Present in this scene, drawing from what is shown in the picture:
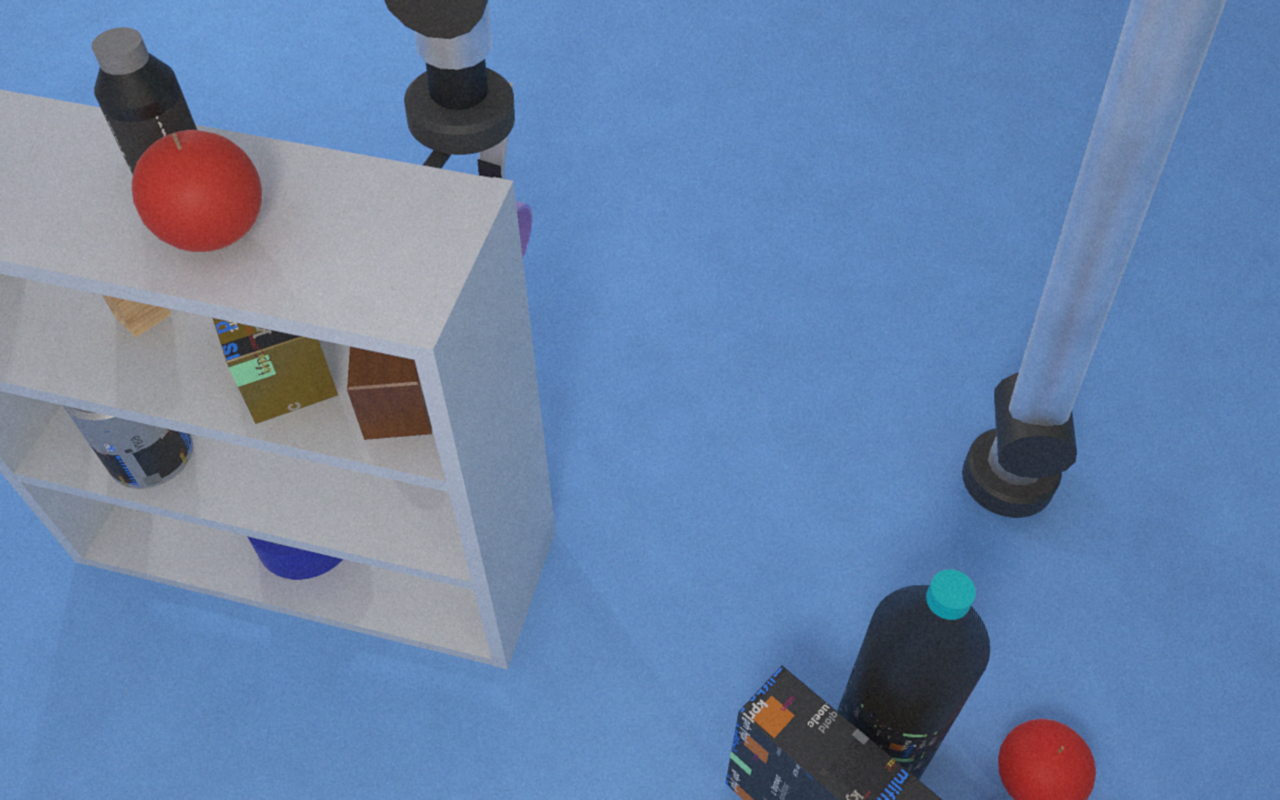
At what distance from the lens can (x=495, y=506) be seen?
0.899m

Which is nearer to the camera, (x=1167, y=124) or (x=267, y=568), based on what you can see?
(x=1167, y=124)

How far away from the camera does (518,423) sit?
917mm

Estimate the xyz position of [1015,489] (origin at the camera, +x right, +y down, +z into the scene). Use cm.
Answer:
(37.9, 9.0, 114.0)

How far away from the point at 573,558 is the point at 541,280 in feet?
1.249

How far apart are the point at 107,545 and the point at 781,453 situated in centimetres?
69.2

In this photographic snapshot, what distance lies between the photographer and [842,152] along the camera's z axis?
1495 mm

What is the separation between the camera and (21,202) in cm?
75.9

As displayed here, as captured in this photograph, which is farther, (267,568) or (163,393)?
(267,568)

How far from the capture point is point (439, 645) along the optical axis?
106.2 cm

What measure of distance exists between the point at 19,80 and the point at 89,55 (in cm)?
9.9

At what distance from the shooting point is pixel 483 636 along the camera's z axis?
1.067 m

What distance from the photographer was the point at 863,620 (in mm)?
1092

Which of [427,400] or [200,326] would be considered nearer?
[427,400]

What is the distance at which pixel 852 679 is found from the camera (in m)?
0.899

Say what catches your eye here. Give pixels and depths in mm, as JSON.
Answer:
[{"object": "block", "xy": [386, 395], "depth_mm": 788}]

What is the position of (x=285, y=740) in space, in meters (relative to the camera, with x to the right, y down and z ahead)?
(-0.321, 0.308, 1.022)

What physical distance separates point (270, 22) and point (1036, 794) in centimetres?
144.0
